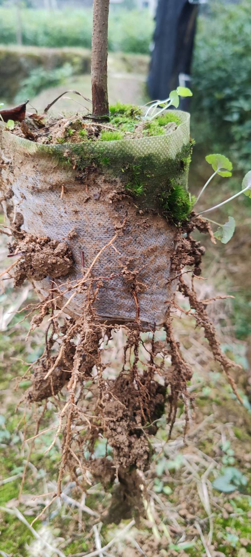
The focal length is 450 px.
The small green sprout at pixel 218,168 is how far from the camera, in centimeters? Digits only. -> 26.6
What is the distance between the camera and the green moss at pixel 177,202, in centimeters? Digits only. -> 23.8
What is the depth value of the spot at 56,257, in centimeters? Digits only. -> 23.9
